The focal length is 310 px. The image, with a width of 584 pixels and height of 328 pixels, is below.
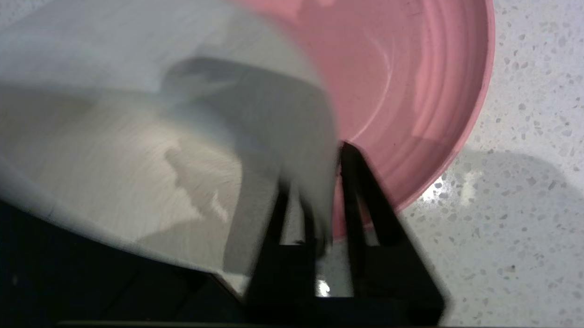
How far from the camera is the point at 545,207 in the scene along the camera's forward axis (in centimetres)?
14.6

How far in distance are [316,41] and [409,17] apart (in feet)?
0.16

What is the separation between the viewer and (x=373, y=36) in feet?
0.51

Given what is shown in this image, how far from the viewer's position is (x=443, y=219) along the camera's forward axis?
0.15 metres

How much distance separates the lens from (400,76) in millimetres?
153

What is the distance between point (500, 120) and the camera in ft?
0.49

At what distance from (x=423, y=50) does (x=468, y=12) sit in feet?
0.08

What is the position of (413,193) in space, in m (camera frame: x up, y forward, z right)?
(-0.013, 0.129, 0.052)

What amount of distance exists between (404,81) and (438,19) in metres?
0.03

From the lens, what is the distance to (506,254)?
5.83 inches

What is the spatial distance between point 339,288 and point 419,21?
143mm

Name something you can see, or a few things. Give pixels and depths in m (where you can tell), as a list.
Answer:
- pink plate (415, 99): 0.149 m
- smeared white bowl (149, 117)

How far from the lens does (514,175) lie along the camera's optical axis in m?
0.15

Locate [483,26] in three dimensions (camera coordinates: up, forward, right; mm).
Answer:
(58, 128, 81)

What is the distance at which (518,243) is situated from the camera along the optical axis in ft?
0.48
